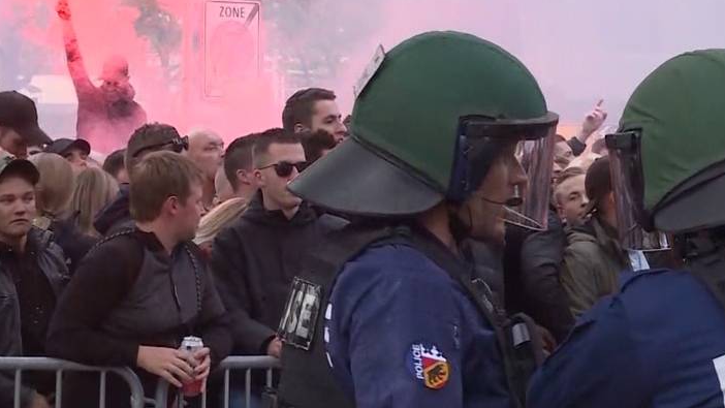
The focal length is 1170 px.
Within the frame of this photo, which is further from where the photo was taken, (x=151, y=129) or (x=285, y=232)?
(x=151, y=129)

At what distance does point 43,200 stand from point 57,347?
1387 millimetres

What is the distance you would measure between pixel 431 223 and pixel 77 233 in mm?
2741

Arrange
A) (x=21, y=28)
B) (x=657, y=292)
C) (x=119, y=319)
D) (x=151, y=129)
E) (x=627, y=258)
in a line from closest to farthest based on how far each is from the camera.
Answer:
(x=657, y=292) → (x=119, y=319) → (x=627, y=258) → (x=151, y=129) → (x=21, y=28)

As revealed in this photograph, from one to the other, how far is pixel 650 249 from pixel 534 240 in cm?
164

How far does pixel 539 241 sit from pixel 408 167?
7.50ft

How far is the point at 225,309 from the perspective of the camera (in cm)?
402

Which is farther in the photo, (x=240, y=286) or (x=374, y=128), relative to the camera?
(x=240, y=286)

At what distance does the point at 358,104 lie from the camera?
2292 mm

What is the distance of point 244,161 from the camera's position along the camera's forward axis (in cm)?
476

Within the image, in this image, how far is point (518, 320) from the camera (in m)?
2.21

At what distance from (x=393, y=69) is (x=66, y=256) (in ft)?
8.64

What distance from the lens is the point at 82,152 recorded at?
608cm

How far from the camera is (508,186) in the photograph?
2.25 m

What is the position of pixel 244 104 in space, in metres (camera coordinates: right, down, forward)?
(-1.01, -0.85, 9.99)

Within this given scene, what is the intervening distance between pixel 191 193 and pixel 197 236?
75 centimetres

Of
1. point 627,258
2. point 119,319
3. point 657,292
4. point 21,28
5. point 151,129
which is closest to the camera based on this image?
point 657,292

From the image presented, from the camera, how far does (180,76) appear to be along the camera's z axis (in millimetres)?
10168

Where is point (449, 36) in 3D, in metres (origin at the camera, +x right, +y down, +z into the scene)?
(0.17, -0.32, 2.24)

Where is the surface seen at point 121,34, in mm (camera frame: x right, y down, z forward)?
(-2131, -1497, 10252)

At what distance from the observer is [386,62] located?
225 cm

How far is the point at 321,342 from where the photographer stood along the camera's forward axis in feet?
7.00

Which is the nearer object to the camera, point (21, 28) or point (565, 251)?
point (565, 251)
